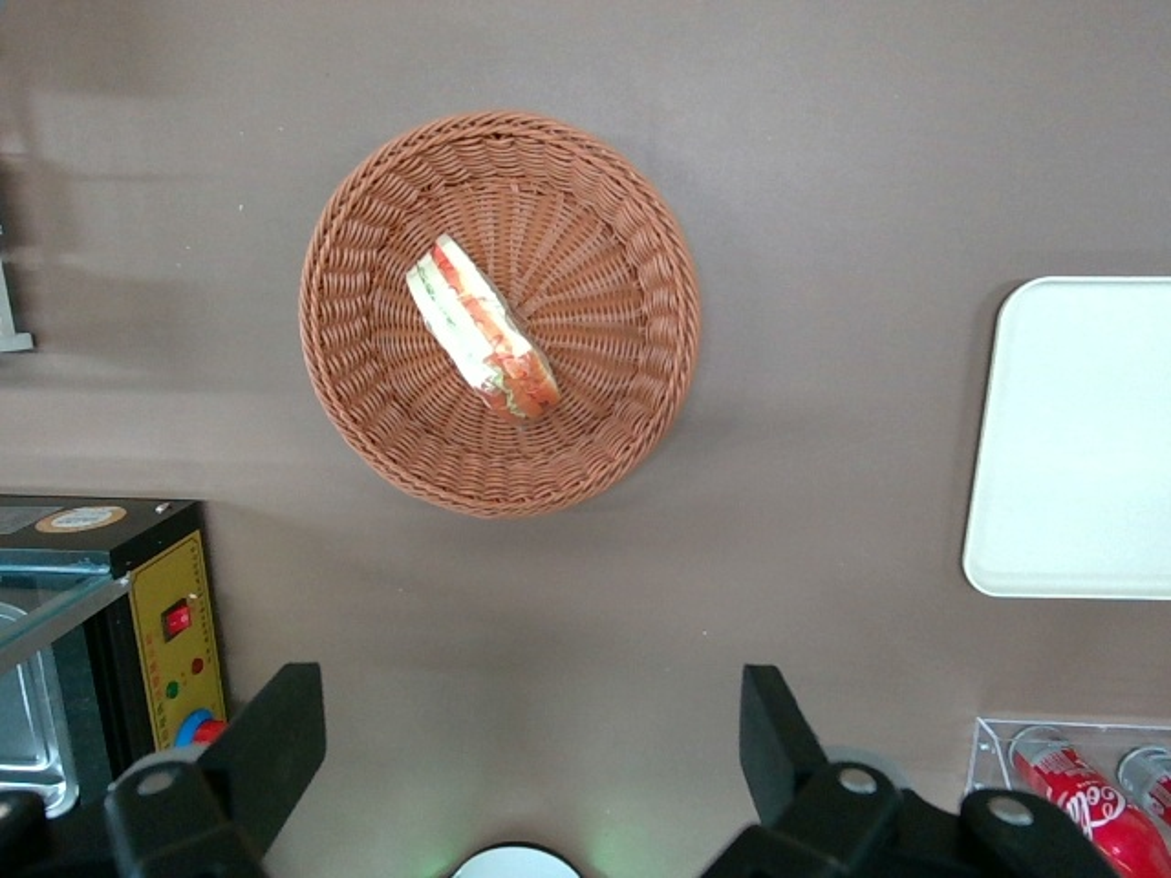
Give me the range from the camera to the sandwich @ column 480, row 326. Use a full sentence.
From the lens, the sandwich @ column 480, row 326 is about 47.3 centimeters away.
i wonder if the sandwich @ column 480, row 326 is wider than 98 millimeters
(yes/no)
no
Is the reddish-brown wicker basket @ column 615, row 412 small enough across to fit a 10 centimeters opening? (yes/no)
no
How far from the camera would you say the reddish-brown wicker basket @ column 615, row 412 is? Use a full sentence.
In this image, the depth of the reddish-brown wicker basket @ column 615, row 412 is roughly 57.1 centimeters.
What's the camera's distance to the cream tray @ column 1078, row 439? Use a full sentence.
Relative to the camera, the cream tray @ column 1078, row 439 sits at a depth of 57.1 centimeters.
